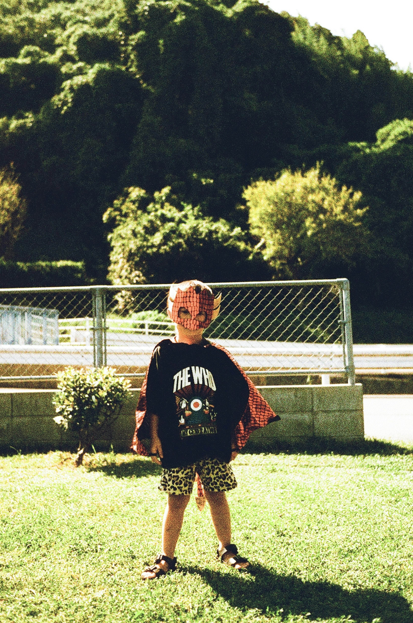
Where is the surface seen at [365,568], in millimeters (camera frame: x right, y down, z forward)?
(790, 1278, 2869)

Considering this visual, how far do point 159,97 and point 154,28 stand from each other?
4.55m

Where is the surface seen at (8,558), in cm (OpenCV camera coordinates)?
(-105, 131, 304)

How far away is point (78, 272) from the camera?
26.1 meters

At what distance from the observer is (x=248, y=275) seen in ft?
78.7

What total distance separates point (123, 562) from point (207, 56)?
3094cm

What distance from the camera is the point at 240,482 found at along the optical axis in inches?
175

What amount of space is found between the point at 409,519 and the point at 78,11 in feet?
136

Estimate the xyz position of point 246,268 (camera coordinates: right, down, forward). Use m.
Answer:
(1.66, -1.80, 23.79)

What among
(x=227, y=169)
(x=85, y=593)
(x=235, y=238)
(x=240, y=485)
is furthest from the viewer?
(x=227, y=169)

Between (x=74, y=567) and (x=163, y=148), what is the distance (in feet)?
89.7

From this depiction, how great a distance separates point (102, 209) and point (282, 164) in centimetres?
964

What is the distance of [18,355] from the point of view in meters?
8.85

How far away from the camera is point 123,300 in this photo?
21.1 m

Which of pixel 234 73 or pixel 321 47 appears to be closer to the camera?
pixel 234 73

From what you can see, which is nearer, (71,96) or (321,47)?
(71,96)

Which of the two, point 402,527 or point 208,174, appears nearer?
point 402,527

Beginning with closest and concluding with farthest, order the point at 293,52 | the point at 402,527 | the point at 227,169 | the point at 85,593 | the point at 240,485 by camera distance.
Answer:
the point at 85,593
the point at 402,527
the point at 240,485
the point at 227,169
the point at 293,52

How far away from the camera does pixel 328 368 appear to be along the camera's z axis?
5490mm

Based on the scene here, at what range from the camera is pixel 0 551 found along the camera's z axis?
3.14m

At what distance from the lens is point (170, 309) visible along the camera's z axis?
298 centimetres

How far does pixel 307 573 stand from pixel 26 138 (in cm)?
3310

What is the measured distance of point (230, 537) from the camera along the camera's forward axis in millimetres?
2954
